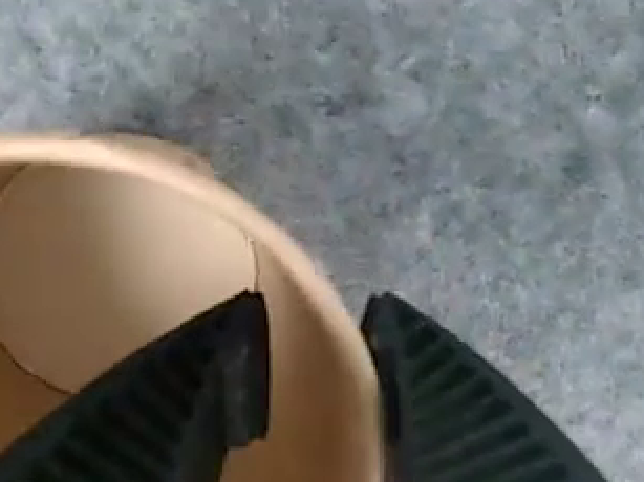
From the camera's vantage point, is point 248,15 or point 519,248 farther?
point 519,248

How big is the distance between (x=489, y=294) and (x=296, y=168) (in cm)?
5.5

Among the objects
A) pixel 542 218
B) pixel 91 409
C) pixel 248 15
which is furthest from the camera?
pixel 542 218

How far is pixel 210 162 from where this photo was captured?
0.630ft

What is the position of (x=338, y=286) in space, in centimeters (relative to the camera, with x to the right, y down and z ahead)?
(0.4, 1.0, 20.7)

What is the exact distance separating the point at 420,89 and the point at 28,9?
0.080 metres

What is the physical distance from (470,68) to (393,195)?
32mm

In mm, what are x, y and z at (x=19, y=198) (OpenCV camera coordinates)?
(-54, -8, 170)

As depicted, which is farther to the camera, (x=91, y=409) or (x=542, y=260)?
(x=542, y=260)

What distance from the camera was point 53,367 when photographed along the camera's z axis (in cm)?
18.1

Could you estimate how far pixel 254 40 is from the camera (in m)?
0.186

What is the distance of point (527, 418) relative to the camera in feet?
0.349

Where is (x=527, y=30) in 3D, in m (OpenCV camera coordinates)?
(0.044, -0.045, 0.199)

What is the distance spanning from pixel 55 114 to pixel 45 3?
0.070 feet

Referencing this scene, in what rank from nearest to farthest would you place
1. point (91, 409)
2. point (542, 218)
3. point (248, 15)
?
point (91, 409) < point (248, 15) < point (542, 218)

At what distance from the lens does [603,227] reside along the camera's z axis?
0.220m

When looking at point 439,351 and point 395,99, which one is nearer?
point 439,351

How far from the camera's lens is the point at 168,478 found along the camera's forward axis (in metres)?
0.100

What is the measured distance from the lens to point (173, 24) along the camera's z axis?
18.2 centimetres

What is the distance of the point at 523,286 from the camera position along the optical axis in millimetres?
219

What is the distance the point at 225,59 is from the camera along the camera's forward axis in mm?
186

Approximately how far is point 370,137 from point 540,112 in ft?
0.127

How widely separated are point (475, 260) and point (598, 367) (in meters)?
0.045
